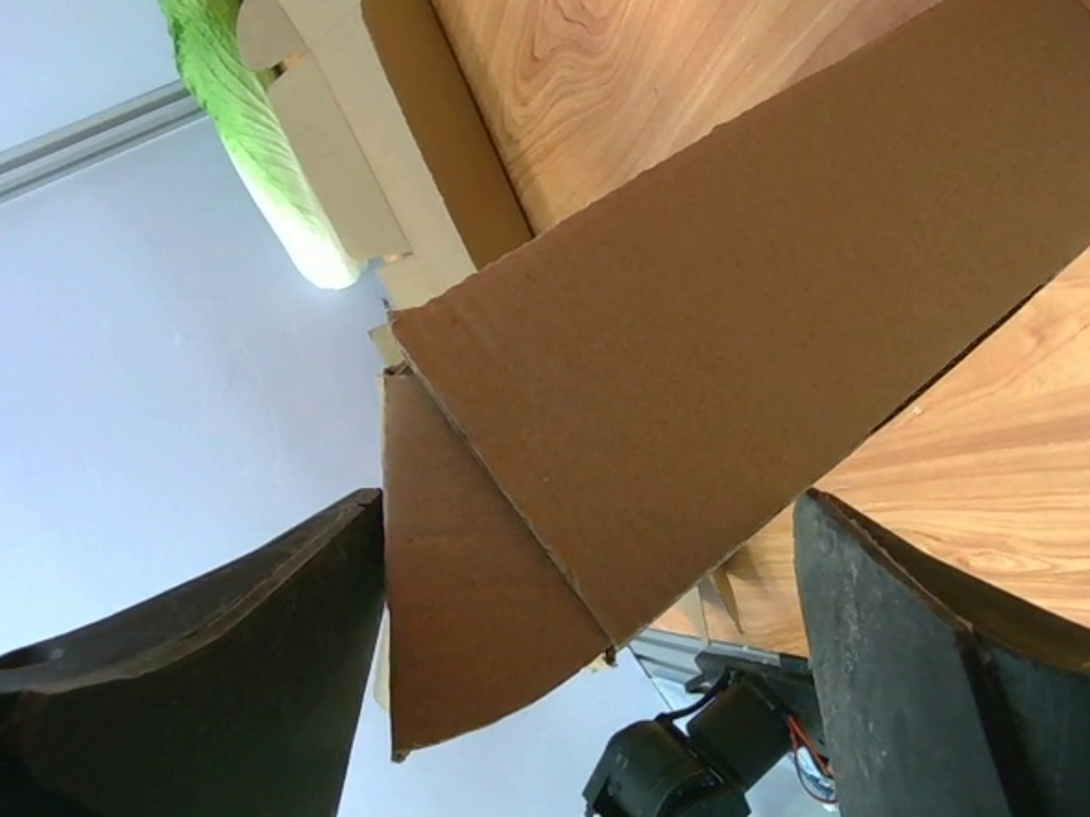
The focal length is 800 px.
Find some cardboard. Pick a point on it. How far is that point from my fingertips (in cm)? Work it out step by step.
Where the fingertips would meet: pixel (558, 513), depth: about 14.9 cm
Cardboard: pixel (677, 355), depth: about 13.2 cm
Ahead = object depth - fingertip depth = 13.2 - 14.9 = -1.7 cm
Right of the fingertips: about 2.0 cm
Down from the fingertips: about -2.8 cm
Distance = sqrt(ahead^2 + right^2 + down^2) = sqrt((-1.7)^2 + 2.0^2 + (-2.8)^2) = 3.8 cm
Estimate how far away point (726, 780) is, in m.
0.541
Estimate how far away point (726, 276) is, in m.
0.138
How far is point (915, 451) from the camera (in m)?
0.321
